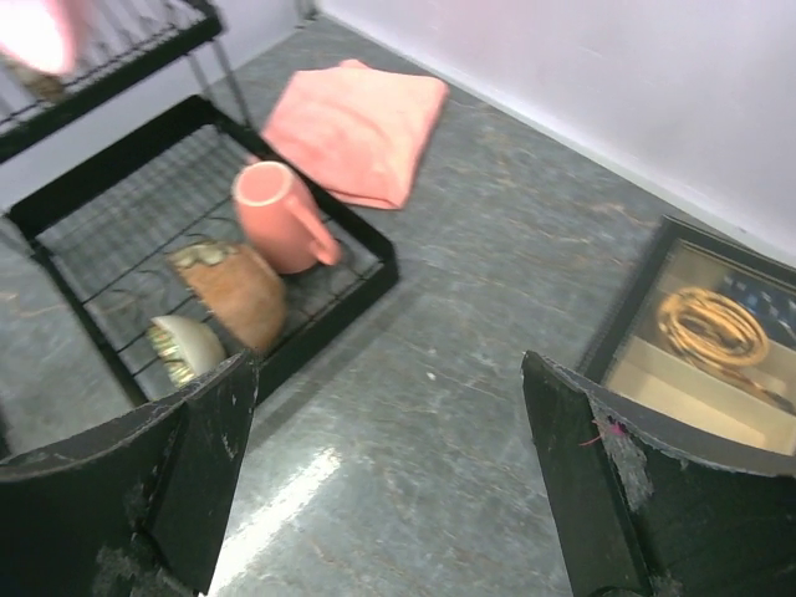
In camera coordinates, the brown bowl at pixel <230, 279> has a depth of 41.9 centimeters.
